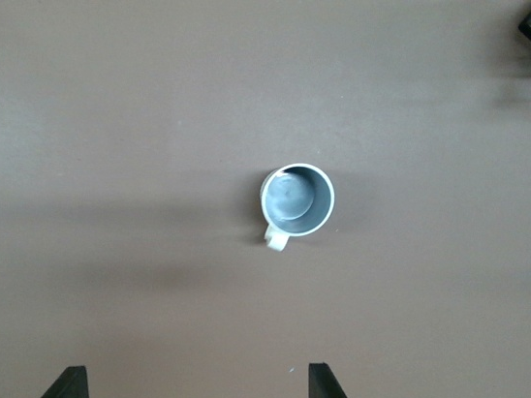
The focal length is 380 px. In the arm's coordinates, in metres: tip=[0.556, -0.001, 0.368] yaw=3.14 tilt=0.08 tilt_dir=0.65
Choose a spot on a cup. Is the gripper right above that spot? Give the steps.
Cup: at (296, 191)
Where the gripper would land: (232, 231)
Offset right in the image ≈ 0.089 m
Offset up in the image ≈ 0.057 m
Image right, in the arm's axes = (cos(yaw), sin(yaw)) = (cos(3.14), sin(3.14)) = (-1.000, 0.002)
Image up, in the arm's axes = (-sin(yaw), cos(yaw)) = (-0.002, -1.000)
Move = offset right * image right + offset up * image up = 0.089 * (-1.000, 0.002) + 0.057 * (-0.002, -1.000) = (-0.089, -0.057) m
Target = tip + move = (0.556, -0.001) + (-0.089, -0.057) = (0.467, -0.058) m
Length of the move = sqrt((-0.089)^2 + (-0.057)^2) = 0.106 m
Lined up (within 0.02 m)? 0.106 >= 0.02, so no
